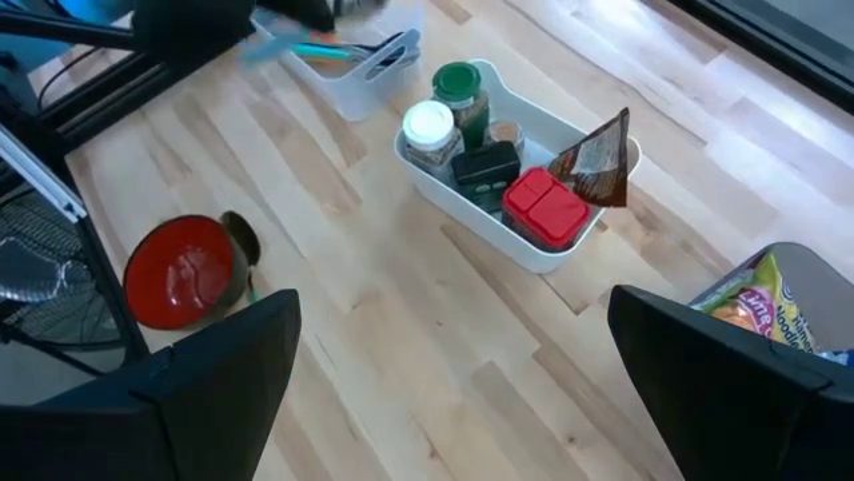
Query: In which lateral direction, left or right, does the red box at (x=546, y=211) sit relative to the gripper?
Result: Right
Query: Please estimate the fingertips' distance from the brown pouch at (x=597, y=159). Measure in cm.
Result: 31.2 centimetres
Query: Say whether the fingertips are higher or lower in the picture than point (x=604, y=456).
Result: Higher
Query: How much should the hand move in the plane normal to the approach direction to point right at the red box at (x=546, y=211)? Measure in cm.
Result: 8.9 centimetres right; 4.9 centimetres down
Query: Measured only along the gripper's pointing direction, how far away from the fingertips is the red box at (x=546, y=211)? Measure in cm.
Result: 24.6 centimetres
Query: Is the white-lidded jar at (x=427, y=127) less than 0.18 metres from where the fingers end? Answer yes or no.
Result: No
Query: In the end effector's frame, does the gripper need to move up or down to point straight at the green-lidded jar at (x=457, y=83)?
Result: Up
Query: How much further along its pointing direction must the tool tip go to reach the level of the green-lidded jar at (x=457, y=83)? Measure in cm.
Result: 31.5 centimetres
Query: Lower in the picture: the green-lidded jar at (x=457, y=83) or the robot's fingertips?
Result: The robot's fingertips
